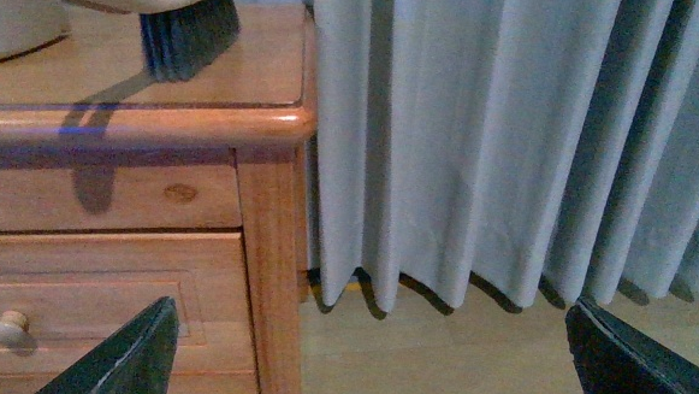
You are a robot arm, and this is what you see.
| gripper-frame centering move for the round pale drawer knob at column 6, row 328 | 10.5 inches left / 8.0 inches down. |
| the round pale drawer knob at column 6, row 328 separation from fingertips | 15.5 inches. |
